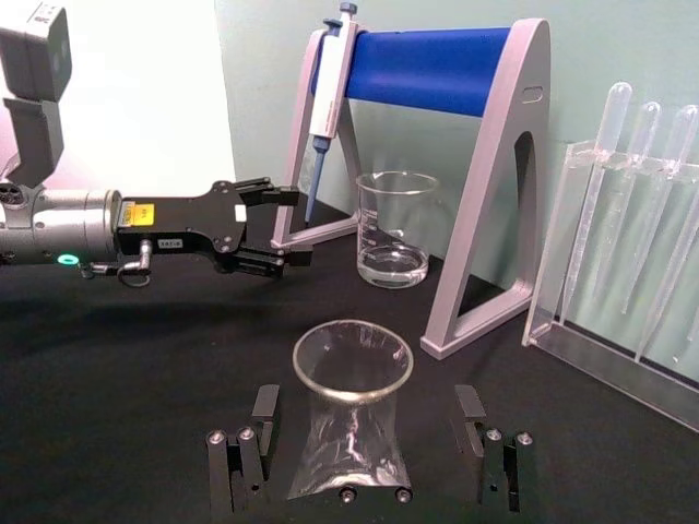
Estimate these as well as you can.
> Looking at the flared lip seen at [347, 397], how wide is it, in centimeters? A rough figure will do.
about 5 centimeters
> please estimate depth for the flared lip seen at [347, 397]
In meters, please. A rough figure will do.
about 0.14 meters
